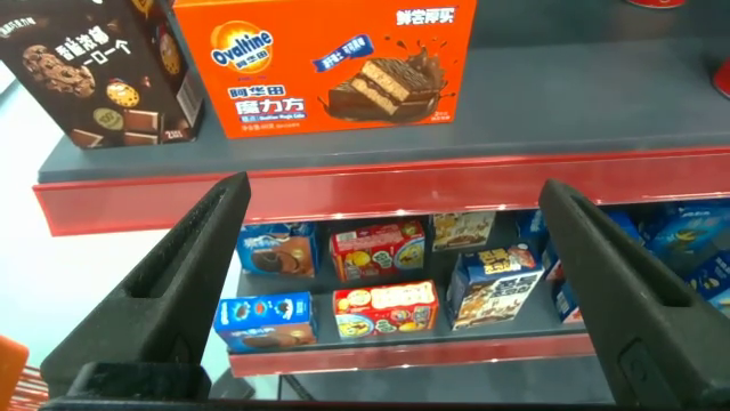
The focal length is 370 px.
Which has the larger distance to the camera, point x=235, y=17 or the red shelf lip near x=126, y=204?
red shelf lip near x=126, y=204
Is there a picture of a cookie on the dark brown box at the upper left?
Yes, the dark brown box has a cookie pictured on it.
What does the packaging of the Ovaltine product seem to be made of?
It seems to be made of thin cardboard.
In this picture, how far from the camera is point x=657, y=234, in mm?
563
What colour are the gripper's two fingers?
The gripper's fingers are black.
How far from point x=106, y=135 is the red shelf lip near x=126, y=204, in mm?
52
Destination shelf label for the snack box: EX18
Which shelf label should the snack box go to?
EX18
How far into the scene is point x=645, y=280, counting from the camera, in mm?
86
